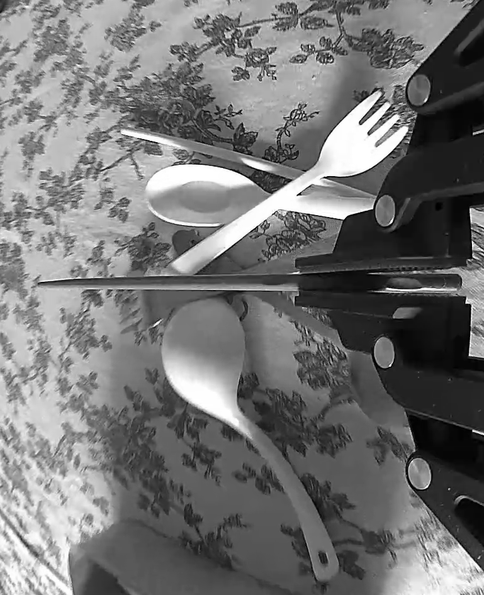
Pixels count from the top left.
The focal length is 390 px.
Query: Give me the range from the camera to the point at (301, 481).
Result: about 18.7 cm
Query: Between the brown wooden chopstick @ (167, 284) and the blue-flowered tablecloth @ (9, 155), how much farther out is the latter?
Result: about 15.8 cm
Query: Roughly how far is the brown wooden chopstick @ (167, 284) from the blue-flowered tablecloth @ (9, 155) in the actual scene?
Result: about 28.8 cm
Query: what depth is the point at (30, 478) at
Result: about 32.4 cm
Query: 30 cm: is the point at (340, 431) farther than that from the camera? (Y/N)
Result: N
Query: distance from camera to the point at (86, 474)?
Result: about 27.3 cm
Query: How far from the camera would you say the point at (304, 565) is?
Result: about 18.5 cm
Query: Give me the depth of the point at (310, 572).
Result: about 18.4 cm
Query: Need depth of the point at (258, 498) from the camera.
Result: about 19.9 cm
